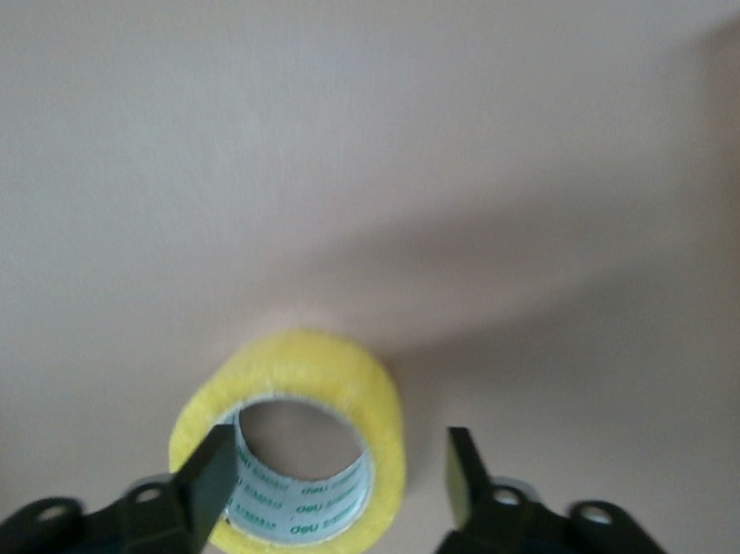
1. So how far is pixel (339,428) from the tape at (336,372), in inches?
2.8
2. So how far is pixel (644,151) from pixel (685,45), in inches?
2.0
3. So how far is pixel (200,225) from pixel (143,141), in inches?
2.0
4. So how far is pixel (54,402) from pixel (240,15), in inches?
9.6
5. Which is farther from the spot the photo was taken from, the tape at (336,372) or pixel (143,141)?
pixel (143,141)
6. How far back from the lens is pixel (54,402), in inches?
10.7
